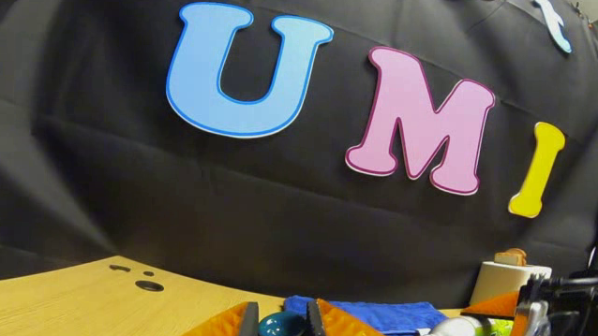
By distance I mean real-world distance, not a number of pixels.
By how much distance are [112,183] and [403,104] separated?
0.69 metres

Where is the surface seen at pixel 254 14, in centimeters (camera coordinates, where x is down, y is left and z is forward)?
(-40.1, 10.0, 61.0)

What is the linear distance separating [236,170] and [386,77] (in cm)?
41.8

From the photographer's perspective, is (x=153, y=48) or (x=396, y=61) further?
(x=396, y=61)

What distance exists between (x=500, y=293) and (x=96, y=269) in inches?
37.24

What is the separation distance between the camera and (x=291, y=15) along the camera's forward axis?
631 mm

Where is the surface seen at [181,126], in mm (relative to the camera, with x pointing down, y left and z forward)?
(-95, 239, 581)

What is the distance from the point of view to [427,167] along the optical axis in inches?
26.18

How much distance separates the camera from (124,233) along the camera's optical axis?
1.944ft

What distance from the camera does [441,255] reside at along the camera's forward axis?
2.193 ft

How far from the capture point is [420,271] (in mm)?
663

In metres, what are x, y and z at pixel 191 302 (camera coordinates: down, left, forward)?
(0.278, 0.192, 0.475)

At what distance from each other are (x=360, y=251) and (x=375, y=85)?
1.398ft

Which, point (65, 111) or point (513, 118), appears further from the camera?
point (513, 118)

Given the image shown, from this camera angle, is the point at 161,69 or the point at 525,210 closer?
the point at 161,69

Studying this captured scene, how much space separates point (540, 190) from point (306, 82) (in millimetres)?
773

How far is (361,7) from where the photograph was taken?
680 mm

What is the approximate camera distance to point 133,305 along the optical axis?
378 millimetres

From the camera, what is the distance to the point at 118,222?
585mm

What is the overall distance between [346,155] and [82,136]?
0.57 m

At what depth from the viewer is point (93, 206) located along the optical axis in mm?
561
